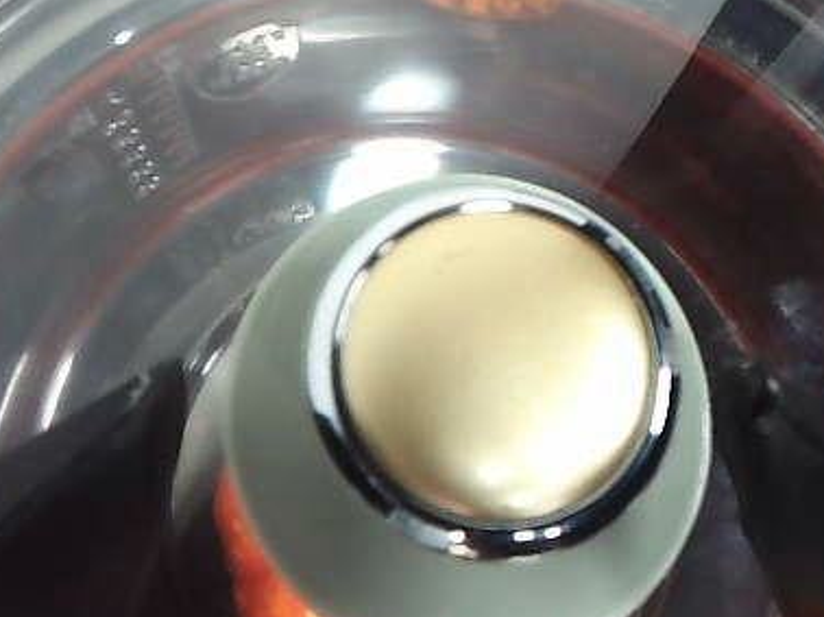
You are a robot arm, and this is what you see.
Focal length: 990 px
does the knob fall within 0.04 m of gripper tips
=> yes
